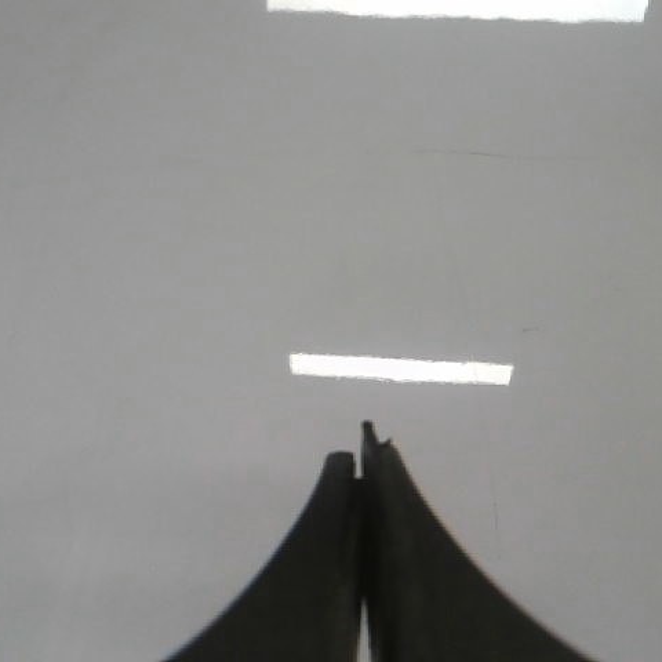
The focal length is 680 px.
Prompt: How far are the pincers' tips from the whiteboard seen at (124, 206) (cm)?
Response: 30.0 centimetres

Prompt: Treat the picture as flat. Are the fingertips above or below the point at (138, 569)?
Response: above

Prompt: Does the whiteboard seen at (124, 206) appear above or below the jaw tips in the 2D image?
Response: above

